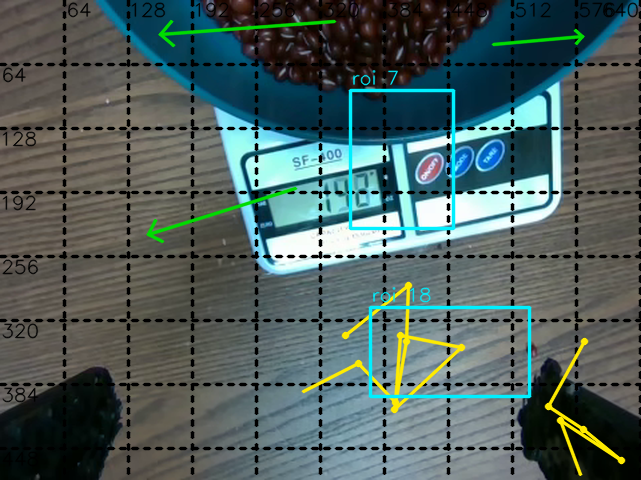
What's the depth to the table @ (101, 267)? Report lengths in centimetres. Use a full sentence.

The table @ (101, 267) has a depth from the camera of 23.0 cm.

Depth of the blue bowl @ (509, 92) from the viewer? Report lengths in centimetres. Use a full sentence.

Judging by eye, the blue bowl @ (509, 92) is 12.1 cm from the camera.

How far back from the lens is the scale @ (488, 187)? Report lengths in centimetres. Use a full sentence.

The depth at the scale @ (488, 187) is 20.6 cm.

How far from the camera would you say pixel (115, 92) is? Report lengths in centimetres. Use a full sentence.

Measured from the camera, pixel (115, 92) is 21.1 cm away.

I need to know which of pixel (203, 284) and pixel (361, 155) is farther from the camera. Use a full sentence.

Seen from the camera, of pixel (203, 284) and pixel (361, 155) the further one is pixel (203, 284).

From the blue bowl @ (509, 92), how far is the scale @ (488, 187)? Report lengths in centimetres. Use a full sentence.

The Euclidean distance from the blue bowl @ (509, 92) to the scale @ (488, 187) measures 9.1 cm.

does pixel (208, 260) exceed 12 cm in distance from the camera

Yes

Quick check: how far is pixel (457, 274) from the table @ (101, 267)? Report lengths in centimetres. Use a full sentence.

The 3D distance between pixel (457, 274) and the table @ (101, 267) comes to 18.9 cm.

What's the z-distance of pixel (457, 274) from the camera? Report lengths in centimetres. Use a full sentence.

Seen from the camera, pixel (457, 274) lies at a depth of 23.2 cm.

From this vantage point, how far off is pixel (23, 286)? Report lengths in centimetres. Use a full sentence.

The range from the camera to pixel (23, 286) is 23.2 cm.

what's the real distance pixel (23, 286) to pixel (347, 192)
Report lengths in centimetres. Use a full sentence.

A string stretched from pixel (23, 286) to pixel (347, 192) would measure 17.9 cm.

